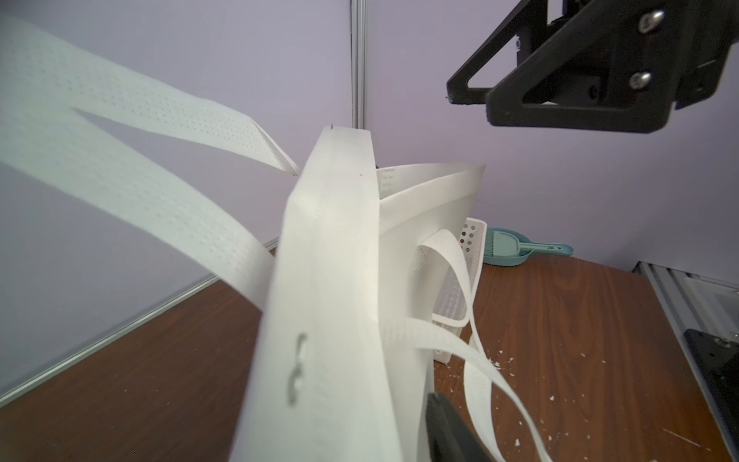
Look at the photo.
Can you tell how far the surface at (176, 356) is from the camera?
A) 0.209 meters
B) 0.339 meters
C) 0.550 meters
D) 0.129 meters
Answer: B)
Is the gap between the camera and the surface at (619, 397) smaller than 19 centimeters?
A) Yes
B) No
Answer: B)
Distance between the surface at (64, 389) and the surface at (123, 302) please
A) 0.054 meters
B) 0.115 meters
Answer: B)
